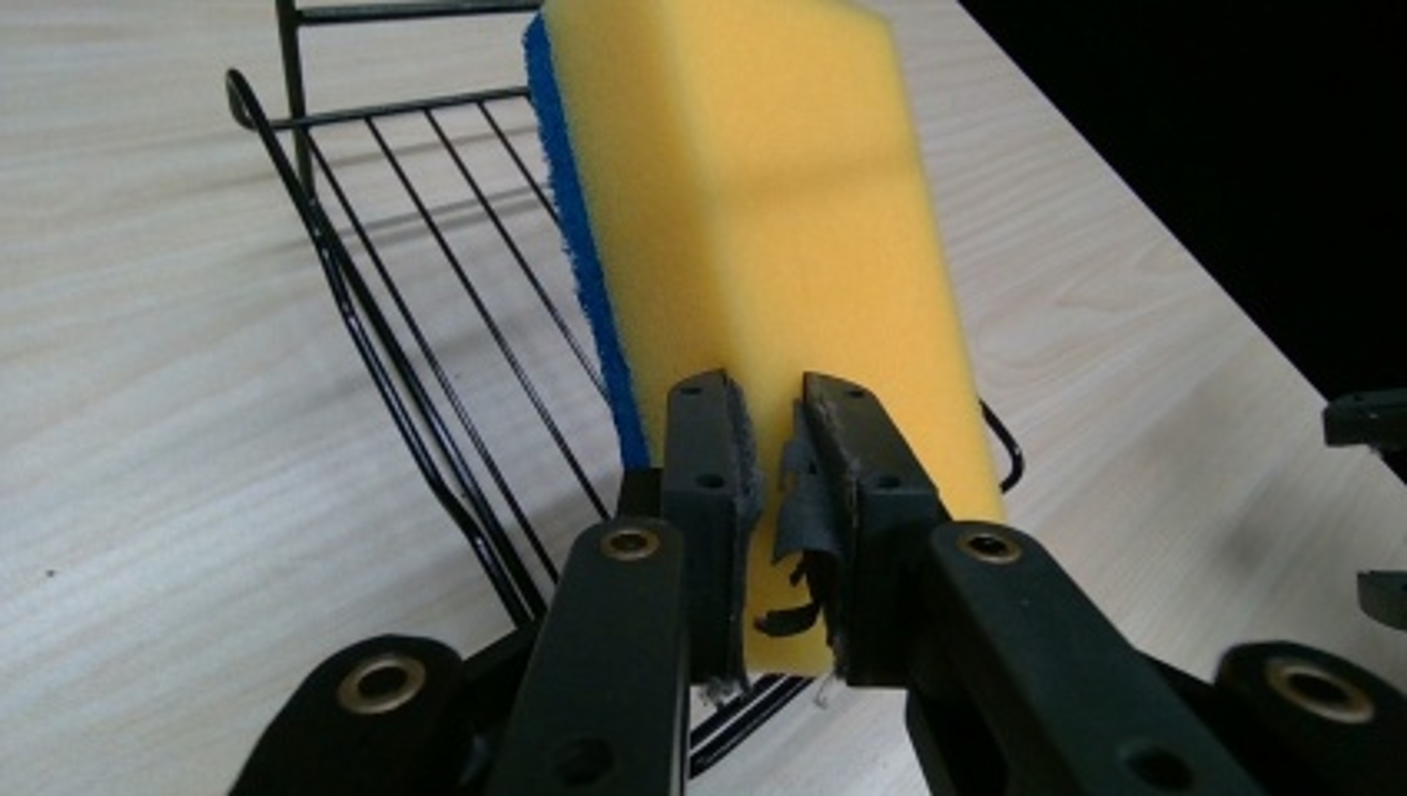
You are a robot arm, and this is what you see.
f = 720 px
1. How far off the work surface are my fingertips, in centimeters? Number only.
10.8
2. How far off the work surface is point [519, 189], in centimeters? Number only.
0.0
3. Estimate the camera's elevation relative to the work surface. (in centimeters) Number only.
20.0
